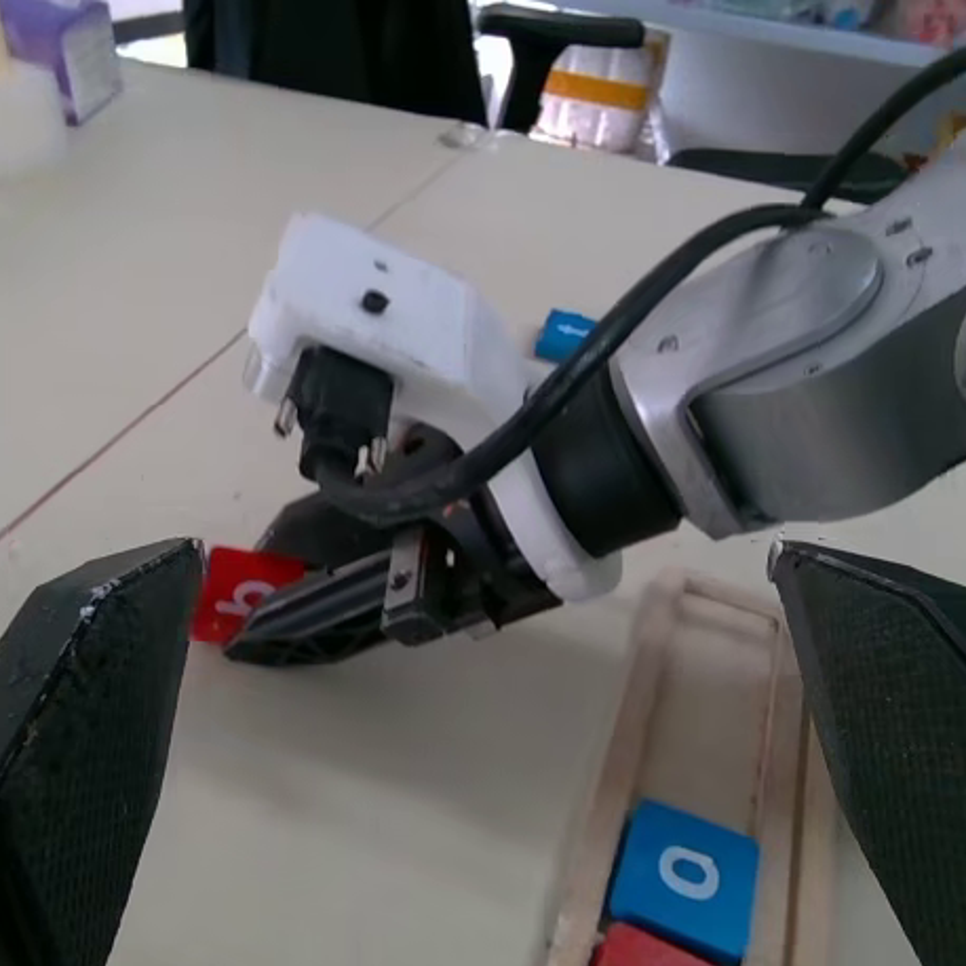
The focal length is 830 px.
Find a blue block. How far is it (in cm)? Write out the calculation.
Location: (682, 884)
Edges: (618, 857), (751, 906)
Size in pixels = √((751 − 618)² + (906 − 857)²) = 142 px
Physical size ≈ 3.1 cm
Depth = focal length × physical size / size in pixels = 830 × 3.1 / 142 = 18.1 cm
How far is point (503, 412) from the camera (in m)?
0.18
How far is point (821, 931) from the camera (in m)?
0.19
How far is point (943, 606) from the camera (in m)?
0.07
